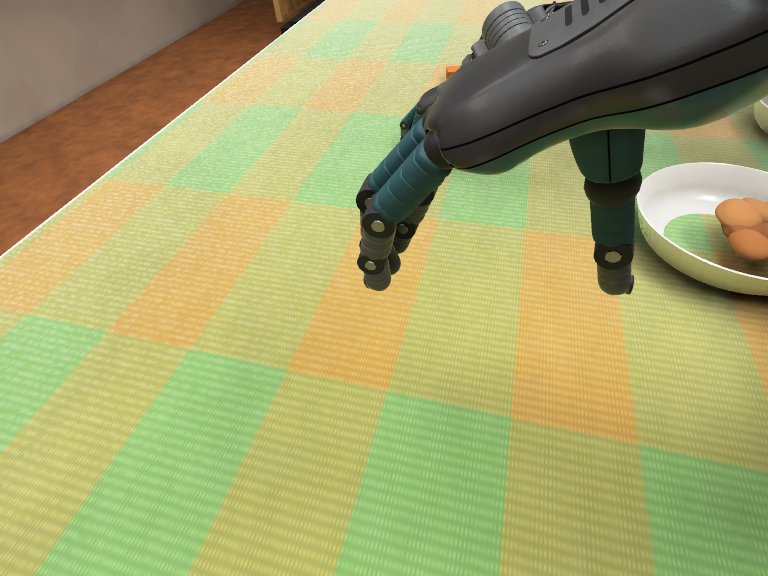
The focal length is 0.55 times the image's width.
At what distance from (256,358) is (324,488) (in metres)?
0.183

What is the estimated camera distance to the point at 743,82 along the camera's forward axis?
0.110 m

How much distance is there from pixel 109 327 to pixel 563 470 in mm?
576

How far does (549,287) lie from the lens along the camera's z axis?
583 mm

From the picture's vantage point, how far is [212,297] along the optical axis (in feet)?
1.977

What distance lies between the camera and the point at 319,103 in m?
1.023

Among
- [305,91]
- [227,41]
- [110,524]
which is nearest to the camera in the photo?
[110,524]

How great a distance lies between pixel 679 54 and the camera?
11.0 centimetres

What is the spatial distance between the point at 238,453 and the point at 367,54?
1.155 metres

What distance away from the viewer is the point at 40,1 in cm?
282.9

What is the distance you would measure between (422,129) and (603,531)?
39.0 centimetres

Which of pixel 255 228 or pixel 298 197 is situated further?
pixel 298 197

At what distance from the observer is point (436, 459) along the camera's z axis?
1.416ft

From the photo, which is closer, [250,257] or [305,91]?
[250,257]

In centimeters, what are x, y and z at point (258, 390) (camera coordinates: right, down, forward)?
(-14.5, 11.8, 49.7)

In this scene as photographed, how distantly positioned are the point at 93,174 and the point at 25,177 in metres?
0.394

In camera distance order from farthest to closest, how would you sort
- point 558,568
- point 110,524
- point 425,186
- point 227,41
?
point 227,41 → point 110,524 → point 558,568 → point 425,186

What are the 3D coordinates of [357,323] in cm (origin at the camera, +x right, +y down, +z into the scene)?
(-3.4, 4.6, 55.7)

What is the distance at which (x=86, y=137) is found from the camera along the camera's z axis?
2729mm

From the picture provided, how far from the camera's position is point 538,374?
49.2cm

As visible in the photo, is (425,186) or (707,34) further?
(425,186)

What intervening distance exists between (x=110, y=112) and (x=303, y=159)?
2.900m

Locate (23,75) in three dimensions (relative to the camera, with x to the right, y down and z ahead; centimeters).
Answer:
(-234.2, -138.0, 280.0)
